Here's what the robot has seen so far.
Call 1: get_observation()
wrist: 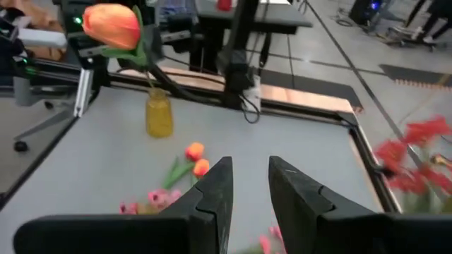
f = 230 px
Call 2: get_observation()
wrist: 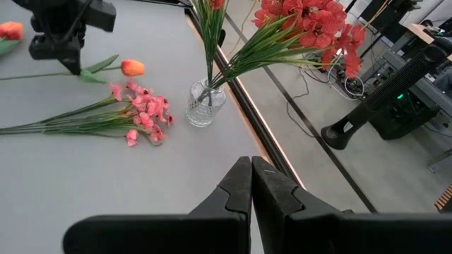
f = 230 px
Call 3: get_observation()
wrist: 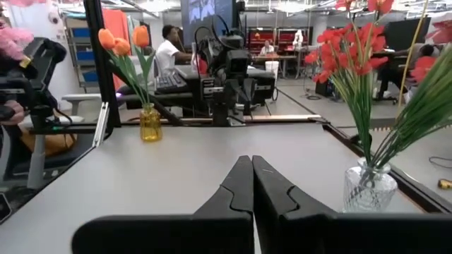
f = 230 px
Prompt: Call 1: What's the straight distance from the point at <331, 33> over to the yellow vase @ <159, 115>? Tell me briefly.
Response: Straight line: 4.36 metres.

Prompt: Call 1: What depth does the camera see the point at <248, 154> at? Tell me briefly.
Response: It's 0.56 metres away.

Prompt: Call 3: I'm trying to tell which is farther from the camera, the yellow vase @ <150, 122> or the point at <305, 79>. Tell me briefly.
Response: Farther: the point at <305, 79>

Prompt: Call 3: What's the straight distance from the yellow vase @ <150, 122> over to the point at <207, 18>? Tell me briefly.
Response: I get 0.81 metres.

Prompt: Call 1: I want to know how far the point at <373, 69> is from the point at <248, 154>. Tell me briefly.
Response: Estimated: 3.38 metres.

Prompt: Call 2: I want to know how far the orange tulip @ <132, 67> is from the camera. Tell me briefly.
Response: Maybe 0.47 metres.

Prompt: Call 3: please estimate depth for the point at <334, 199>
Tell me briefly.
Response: The point at <334, 199> sits about 0.44 metres away.

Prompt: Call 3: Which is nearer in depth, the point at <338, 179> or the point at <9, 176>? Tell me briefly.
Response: It looks like the point at <338, 179> is nearer.

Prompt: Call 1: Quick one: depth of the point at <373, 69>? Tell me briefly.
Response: Estimated at 3.16 metres.

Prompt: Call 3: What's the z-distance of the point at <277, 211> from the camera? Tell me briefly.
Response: Roughly 0.06 metres.

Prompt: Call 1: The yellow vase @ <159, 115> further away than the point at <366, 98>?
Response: No.

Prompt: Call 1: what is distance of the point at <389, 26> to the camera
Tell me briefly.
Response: 4.36 metres.

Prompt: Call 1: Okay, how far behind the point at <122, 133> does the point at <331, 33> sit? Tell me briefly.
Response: That's about 3.47 metres.

